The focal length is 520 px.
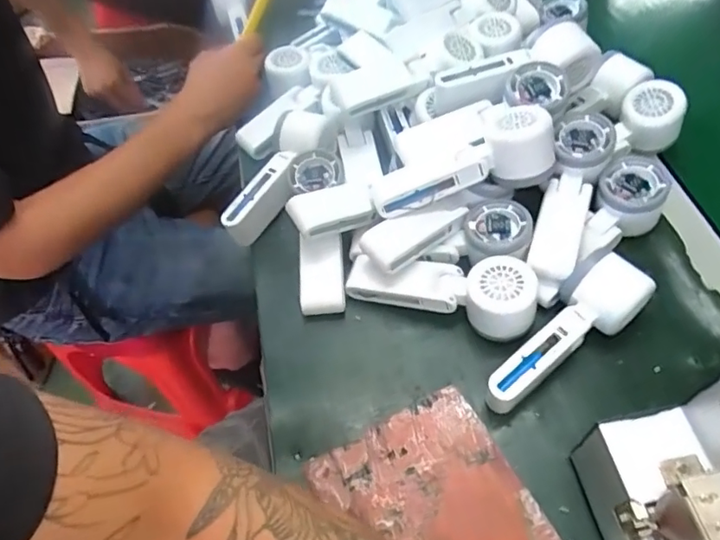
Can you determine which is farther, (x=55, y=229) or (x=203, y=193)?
(x=203, y=193)

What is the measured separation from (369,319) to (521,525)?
0.210m

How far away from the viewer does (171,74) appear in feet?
3.949

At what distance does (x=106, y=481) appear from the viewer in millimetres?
247

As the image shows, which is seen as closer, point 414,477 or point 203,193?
point 414,477

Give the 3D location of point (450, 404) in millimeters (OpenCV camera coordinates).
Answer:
(68, 100, 391)

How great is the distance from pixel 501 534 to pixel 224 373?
0.748m

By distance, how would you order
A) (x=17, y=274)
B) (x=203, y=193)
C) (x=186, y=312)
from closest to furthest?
(x=17, y=274), (x=186, y=312), (x=203, y=193)

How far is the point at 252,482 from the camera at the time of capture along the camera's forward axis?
286 mm

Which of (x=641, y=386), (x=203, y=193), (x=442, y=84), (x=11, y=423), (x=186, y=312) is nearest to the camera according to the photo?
(x=11, y=423)

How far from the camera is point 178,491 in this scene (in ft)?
0.882

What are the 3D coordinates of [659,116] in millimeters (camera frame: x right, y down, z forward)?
(303, -155, 529)

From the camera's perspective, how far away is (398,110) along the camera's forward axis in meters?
0.568

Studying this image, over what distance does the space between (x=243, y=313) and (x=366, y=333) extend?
1.134 ft

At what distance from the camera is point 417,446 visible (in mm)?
377

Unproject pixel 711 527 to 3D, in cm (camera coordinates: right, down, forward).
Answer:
(18.9, 13.8, 28.1)

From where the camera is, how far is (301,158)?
0.525 meters

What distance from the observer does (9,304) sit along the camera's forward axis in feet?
2.201

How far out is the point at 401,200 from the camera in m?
0.461

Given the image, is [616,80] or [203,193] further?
[203,193]

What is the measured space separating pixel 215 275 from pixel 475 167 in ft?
1.406

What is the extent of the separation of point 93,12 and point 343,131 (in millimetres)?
1079

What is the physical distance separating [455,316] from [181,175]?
0.567m
